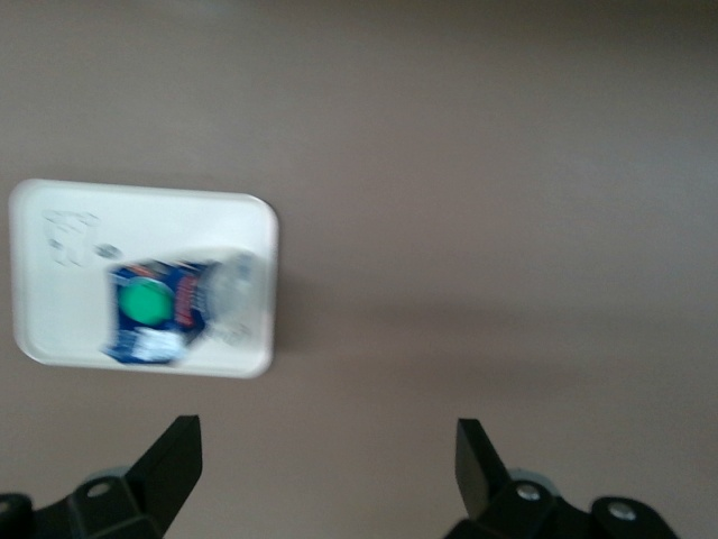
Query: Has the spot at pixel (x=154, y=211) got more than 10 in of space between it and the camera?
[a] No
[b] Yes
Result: [b] Yes
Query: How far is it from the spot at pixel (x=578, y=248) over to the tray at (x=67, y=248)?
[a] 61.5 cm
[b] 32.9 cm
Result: [a] 61.5 cm
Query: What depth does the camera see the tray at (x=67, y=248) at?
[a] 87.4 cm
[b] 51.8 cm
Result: [b] 51.8 cm
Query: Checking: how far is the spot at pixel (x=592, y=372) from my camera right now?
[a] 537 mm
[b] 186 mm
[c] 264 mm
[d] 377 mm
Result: [a] 537 mm
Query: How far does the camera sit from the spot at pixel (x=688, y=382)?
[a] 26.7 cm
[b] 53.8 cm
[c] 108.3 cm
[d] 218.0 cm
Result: [b] 53.8 cm
